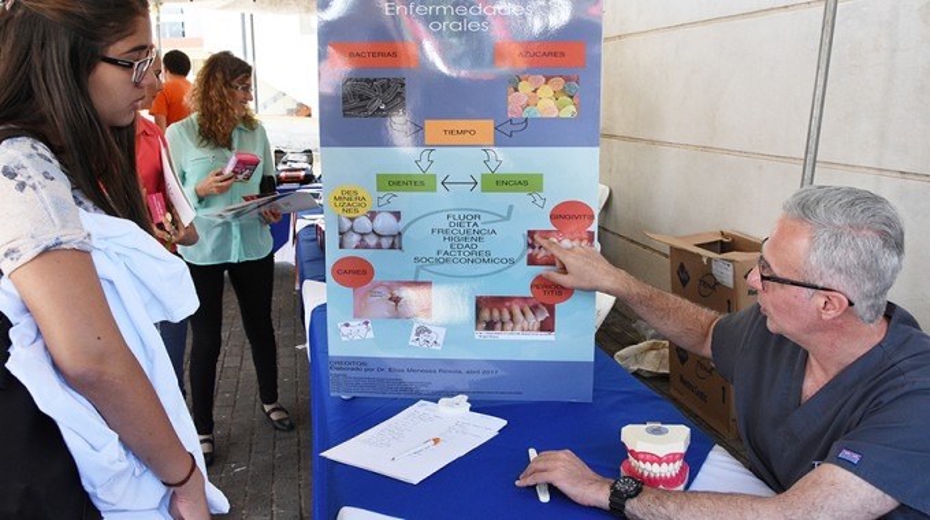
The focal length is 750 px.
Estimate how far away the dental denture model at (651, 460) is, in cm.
136.2
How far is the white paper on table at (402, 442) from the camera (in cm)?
155.1
